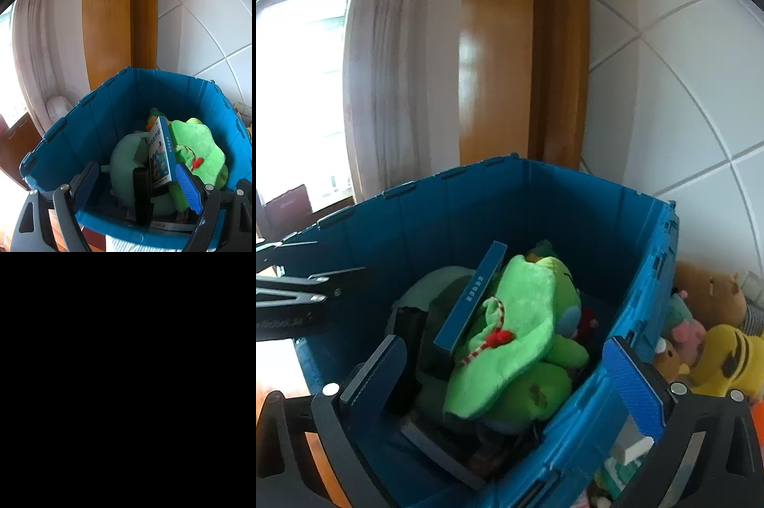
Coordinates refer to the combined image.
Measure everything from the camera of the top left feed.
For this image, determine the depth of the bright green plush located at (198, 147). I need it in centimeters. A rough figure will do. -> 22 centimeters
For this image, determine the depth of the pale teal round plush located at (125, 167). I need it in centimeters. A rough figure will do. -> 28 centimeters
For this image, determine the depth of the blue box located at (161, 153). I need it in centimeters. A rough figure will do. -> 25 centimeters
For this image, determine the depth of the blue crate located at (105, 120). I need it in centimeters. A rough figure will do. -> 36 centimeters
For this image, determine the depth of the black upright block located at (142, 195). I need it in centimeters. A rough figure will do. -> 21 centimeters
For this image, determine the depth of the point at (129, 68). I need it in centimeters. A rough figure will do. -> 50 centimeters
